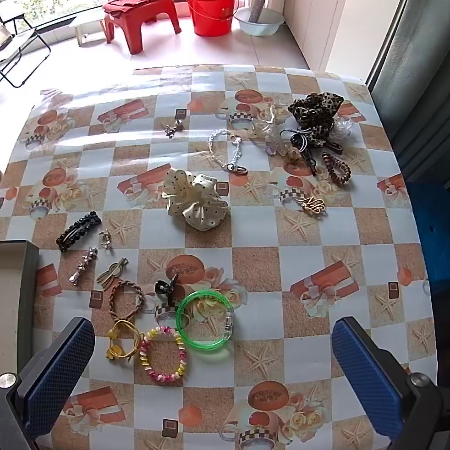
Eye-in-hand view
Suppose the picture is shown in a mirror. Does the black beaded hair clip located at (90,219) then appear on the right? Yes
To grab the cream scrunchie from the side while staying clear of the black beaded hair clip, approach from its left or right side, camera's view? Right
